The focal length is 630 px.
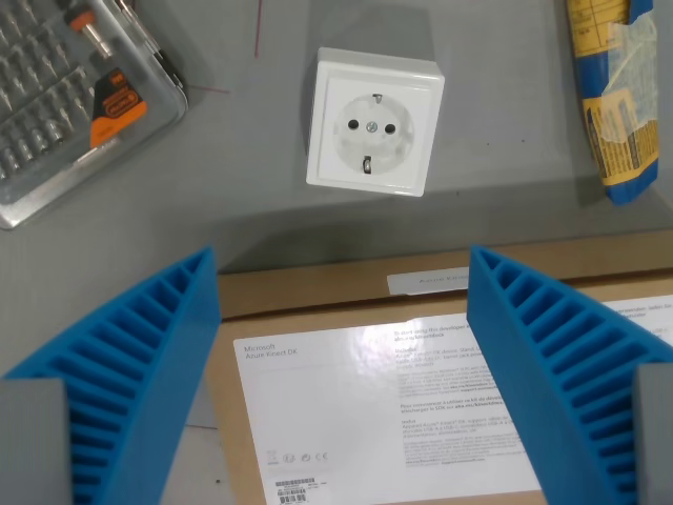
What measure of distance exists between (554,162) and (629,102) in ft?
0.180

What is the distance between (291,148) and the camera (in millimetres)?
365

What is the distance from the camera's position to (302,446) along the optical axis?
1.241 feet

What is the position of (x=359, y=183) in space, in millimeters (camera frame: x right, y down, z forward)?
(10, -39, 322)

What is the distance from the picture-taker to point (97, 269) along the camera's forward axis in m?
0.397

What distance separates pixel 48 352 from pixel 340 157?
23.1 centimetres

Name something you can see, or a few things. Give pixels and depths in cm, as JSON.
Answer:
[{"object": "white socket", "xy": [374, 123], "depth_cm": 32.6}, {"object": "cardboard box", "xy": [347, 420], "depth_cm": 37.0}]

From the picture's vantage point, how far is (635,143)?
333mm

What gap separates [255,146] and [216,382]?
136 millimetres

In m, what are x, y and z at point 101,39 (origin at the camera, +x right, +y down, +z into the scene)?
(-0.120, -0.110, 0.321)

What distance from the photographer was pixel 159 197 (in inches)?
14.84

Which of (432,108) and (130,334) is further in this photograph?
(432,108)

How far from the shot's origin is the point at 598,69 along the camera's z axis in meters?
0.321

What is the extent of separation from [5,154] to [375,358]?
8.91 inches

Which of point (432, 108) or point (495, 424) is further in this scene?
point (495, 424)

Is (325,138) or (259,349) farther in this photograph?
(259,349)

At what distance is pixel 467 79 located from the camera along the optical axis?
1.142 ft

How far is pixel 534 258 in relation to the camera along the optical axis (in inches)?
14.54
